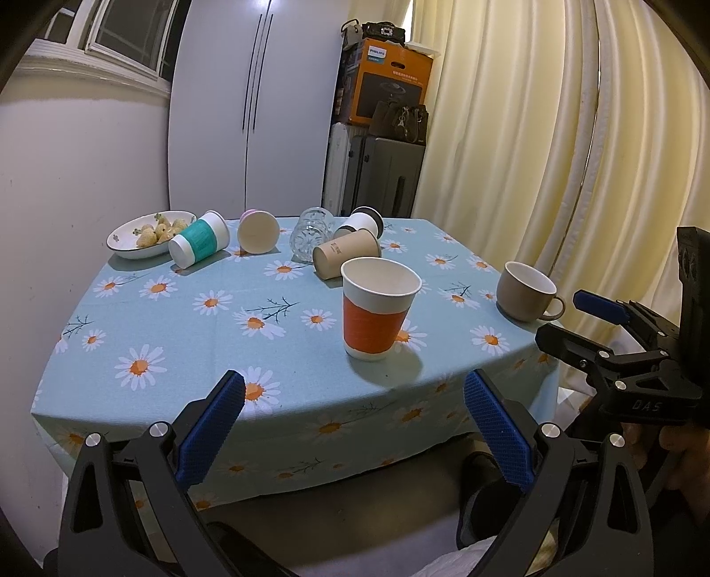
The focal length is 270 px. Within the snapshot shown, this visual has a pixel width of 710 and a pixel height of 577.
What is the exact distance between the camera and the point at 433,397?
0.299 m

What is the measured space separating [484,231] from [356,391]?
112.8 centimetres

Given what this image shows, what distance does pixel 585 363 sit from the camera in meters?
0.109

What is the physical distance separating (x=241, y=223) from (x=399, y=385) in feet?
1.143

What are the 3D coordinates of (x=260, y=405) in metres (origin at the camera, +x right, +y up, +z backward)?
(-0.085, -0.096, -0.218)

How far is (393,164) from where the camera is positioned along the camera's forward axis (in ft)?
4.069

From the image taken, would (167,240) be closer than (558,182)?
Yes

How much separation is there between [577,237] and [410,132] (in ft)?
3.049

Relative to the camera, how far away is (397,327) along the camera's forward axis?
0.266 m

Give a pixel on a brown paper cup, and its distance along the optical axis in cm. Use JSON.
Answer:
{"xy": [343, 249], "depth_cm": 39.1}

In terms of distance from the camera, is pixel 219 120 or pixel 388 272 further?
pixel 219 120

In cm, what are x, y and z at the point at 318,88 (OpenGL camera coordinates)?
(-22.6, 125.2, -128.3)

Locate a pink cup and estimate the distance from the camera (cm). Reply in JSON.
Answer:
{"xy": [258, 231], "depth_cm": 43.3}

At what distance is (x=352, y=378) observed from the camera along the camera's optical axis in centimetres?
26.4

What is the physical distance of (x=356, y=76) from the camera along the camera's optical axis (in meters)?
1.107

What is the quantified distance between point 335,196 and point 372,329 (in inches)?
59.97

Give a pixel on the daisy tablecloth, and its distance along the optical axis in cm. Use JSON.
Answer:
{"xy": [178, 320], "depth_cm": 28.6}

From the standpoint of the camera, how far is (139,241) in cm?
39.1

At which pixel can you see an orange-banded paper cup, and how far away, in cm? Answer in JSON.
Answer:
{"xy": [377, 311], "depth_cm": 24.2}

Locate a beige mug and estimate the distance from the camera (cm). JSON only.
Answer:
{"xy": [528, 291], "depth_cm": 35.1}

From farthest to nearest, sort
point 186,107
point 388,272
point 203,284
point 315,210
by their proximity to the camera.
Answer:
1. point 186,107
2. point 315,210
3. point 203,284
4. point 388,272

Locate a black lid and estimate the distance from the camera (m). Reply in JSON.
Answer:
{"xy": [376, 217], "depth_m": 0.512}

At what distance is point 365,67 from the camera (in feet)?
3.508
